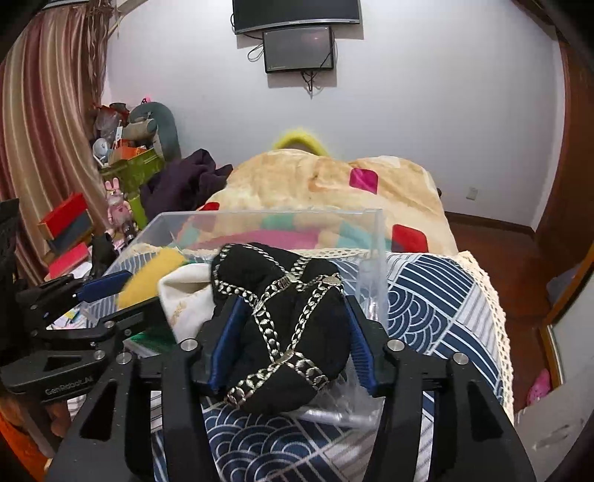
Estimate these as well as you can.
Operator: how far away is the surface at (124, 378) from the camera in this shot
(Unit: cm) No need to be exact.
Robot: 5 cm
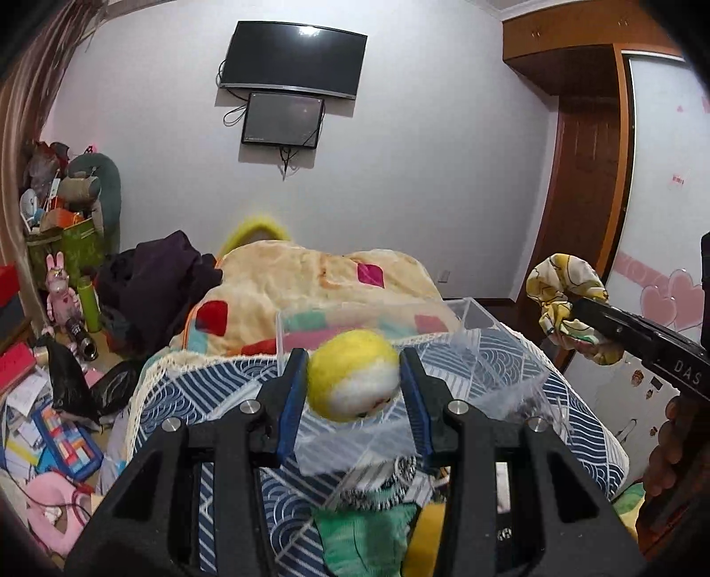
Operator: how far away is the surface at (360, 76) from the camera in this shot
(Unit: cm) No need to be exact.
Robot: 121 cm
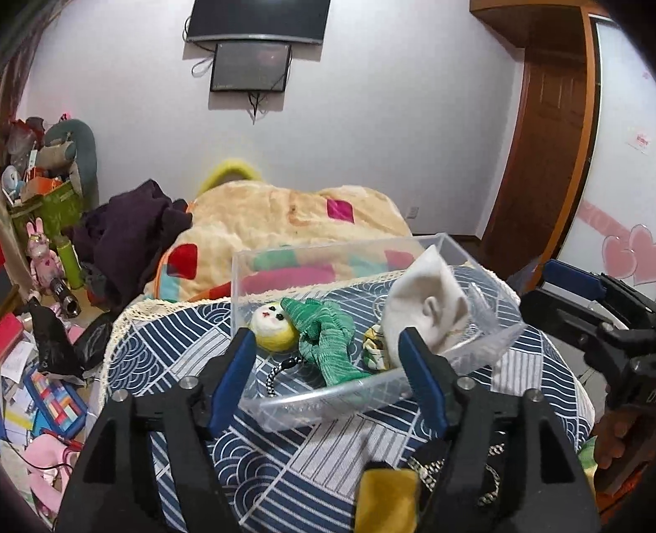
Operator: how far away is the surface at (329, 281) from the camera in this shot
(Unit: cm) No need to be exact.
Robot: 31 cm
